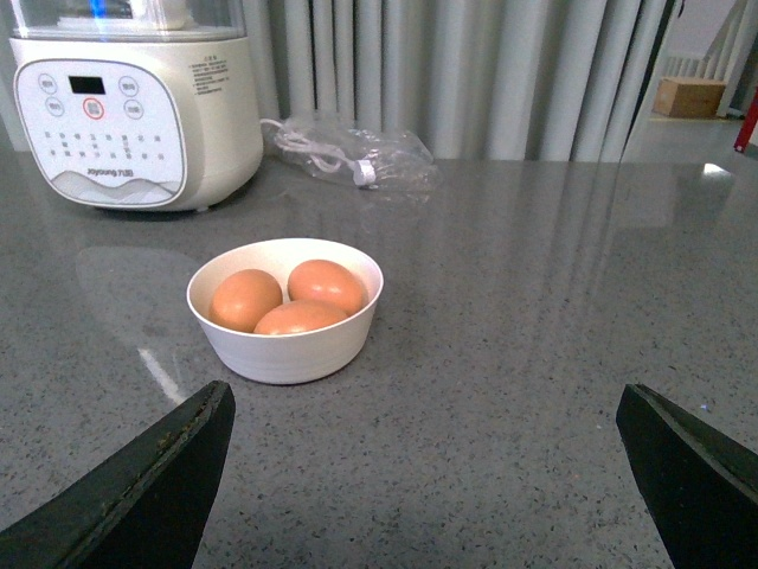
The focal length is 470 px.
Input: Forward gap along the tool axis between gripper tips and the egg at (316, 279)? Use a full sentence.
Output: Depth-wise, along the approach, the egg at (316, 279) lies in front of the fingers by 19cm.
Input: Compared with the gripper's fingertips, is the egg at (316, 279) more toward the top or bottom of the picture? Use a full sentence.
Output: The egg at (316, 279) is nearer the top of the picture than the gripper's fingertips.
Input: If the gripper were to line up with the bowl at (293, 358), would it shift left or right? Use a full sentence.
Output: To bring the tool in line with the bowl at (293, 358), nudge it left.
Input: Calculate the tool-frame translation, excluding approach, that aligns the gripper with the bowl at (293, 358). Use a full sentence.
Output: The alignment correction needed for the bowl at (293, 358) in the tool frame is 6cm left and 9cm down.
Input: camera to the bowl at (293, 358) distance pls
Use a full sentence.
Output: Relative to the camera, the bowl at (293, 358) sits at a depth of 25cm.
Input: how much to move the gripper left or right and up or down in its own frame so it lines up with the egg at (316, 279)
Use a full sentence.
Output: Aligning the claw with the egg at (316, 279) in gripper coordinates takes 5cm left and 8cm down.
